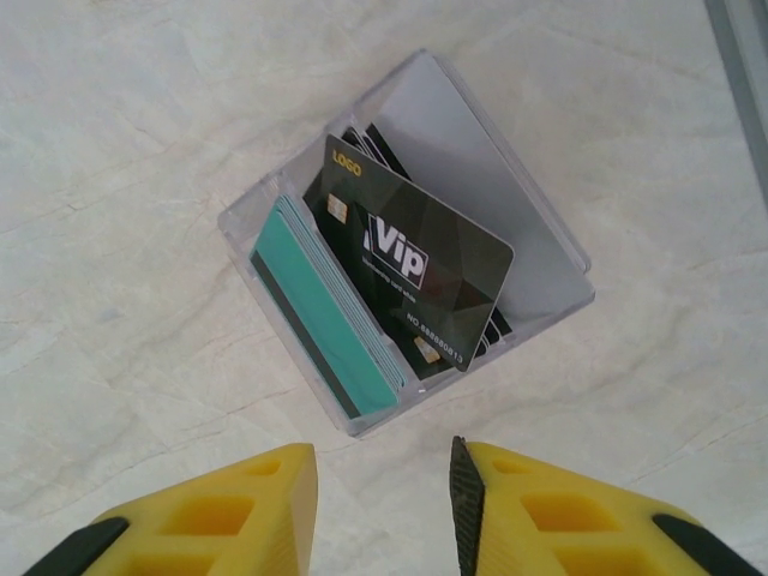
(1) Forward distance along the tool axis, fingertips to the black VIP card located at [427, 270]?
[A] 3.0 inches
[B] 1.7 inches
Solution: A
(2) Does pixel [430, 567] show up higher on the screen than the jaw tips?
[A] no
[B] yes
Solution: A
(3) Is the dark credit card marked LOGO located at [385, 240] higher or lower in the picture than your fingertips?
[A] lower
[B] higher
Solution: B
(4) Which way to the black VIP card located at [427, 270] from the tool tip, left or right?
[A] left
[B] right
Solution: B
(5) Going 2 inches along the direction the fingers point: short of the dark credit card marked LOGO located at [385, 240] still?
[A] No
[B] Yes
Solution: B
